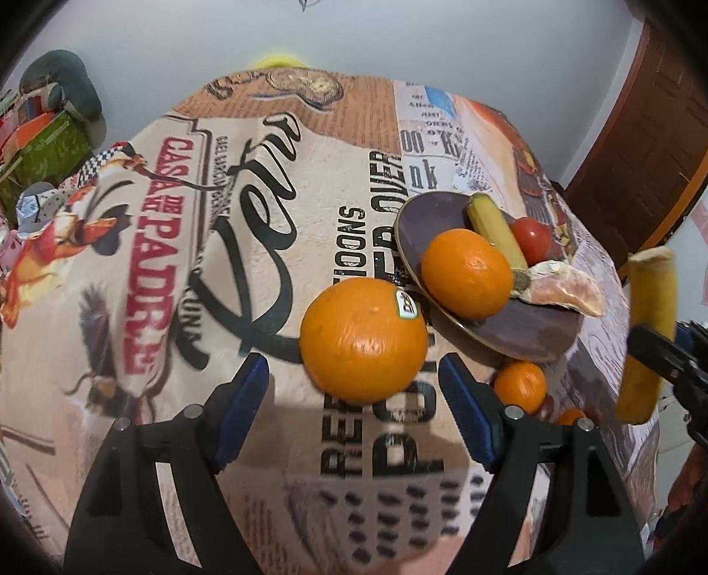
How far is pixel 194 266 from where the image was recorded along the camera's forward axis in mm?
150

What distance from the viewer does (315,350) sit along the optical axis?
0.121 m

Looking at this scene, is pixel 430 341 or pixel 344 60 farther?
pixel 344 60

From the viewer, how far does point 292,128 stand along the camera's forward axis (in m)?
0.256

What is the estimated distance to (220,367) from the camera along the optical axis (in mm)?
135

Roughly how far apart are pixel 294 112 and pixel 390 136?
0.134 m

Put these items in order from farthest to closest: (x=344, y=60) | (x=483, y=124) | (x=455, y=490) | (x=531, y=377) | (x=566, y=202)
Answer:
(x=566, y=202)
(x=344, y=60)
(x=483, y=124)
(x=531, y=377)
(x=455, y=490)

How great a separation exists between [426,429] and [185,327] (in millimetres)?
151

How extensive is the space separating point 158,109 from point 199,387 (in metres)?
1.321

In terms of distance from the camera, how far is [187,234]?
18.0cm

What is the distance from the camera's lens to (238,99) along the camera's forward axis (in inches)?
10.78

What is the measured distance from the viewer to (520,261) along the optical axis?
0.185 meters

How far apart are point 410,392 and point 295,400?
67 millimetres

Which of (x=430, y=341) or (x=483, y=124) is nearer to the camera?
(x=430, y=341)

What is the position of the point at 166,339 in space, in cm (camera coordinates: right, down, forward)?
(-10.6, 3.1, 12.4)

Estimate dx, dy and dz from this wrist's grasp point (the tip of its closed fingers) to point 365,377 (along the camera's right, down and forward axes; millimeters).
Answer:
(5, 7, -13)

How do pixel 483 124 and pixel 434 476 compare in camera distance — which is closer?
pixel 434 476

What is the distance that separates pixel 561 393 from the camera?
16.0cm

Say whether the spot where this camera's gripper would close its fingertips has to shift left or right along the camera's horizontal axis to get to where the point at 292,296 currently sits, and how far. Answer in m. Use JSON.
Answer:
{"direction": "left", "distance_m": 0.039}

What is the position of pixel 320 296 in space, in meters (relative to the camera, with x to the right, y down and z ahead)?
(-0.017, 0.006, 0.137)

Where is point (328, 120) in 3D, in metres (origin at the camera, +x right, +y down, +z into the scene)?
(-0.034, -0.216, 0.309)

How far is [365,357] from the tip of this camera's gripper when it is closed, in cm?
1.5

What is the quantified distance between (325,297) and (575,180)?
2337 millimetres

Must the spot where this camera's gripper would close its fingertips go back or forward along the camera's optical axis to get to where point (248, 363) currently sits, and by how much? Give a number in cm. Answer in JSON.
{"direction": "back", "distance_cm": 3.0}

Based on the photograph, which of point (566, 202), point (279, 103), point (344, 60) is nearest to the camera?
point (279, 103)

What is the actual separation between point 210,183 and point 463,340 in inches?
9.88

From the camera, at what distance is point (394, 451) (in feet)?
0.425
